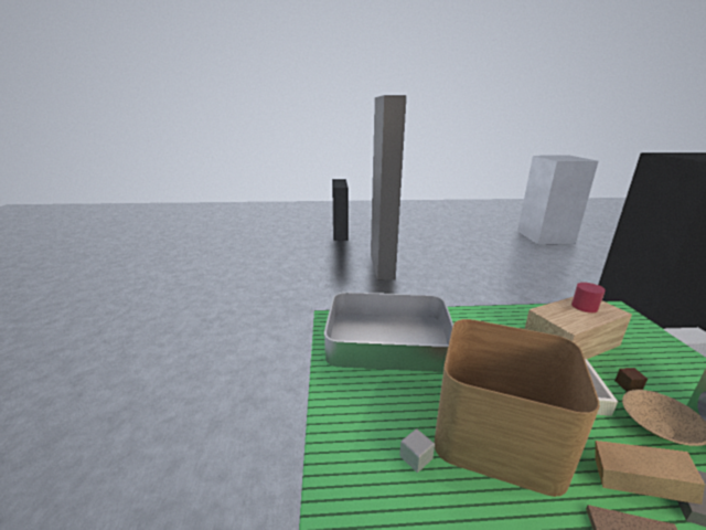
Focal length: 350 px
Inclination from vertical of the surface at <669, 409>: 50°
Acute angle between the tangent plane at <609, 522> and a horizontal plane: 0°
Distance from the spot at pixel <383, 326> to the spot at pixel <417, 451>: 12.8 in
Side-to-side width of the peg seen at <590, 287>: 1.8 in
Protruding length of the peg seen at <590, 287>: 1.7 in
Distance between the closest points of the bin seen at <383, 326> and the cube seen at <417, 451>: 6.0 in
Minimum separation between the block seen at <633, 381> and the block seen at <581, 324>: 2.3 in
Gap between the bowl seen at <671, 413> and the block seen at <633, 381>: 0.9 in
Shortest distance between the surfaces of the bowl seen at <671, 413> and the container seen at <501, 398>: 3.7 in
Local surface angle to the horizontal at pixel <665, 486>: 90°
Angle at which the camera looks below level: 24°
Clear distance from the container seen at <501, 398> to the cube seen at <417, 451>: 0.4 in
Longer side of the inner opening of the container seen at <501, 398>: 6.5 in
